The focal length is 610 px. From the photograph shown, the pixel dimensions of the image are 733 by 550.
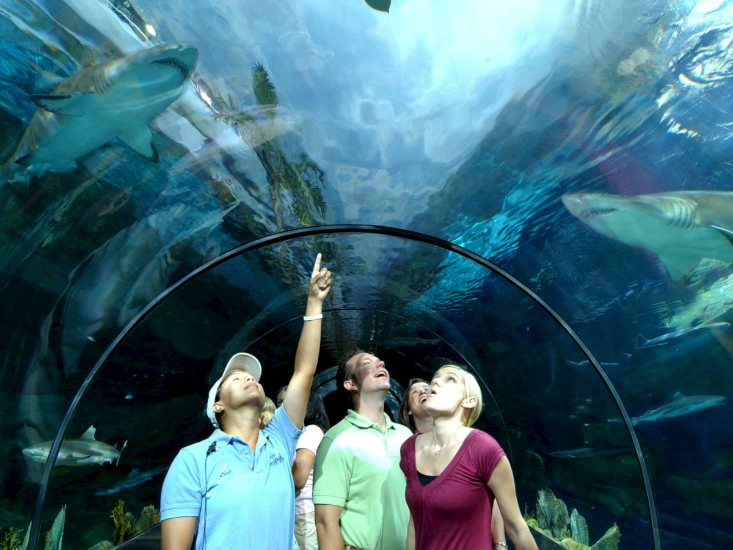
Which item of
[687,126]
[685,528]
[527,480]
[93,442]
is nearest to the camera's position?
[687,126]

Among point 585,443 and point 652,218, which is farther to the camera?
point 585,443

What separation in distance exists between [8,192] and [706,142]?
5255 millimetres

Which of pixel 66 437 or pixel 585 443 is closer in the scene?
pixel 66 437

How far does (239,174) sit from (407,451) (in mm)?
3378

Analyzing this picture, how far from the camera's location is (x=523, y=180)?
18.9ft

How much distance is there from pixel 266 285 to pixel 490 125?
161 inches

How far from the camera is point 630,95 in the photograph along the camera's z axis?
15.3ft

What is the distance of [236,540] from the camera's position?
277 centimetres

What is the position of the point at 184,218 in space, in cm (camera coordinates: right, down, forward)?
(-179, -55, 597)

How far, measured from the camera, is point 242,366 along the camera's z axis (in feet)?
12.2

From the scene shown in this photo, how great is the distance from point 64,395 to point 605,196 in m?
5.42

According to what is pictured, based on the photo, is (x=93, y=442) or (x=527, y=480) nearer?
(x=93, y=442)

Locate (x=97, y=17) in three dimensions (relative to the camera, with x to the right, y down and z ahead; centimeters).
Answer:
(-174, -167, 393)

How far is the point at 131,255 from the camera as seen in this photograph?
5.92m

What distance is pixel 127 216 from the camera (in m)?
5.46

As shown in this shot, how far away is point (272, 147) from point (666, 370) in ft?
14.2

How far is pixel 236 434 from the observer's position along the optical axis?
3.23m

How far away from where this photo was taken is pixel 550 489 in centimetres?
816

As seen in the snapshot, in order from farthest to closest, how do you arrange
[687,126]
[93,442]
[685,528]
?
[93,442] > [685,528] > [687,126]

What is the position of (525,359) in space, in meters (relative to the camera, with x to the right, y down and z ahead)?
(2.10, 1.11, 8.01)

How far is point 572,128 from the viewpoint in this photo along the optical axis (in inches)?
197

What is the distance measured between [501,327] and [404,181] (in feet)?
10.1
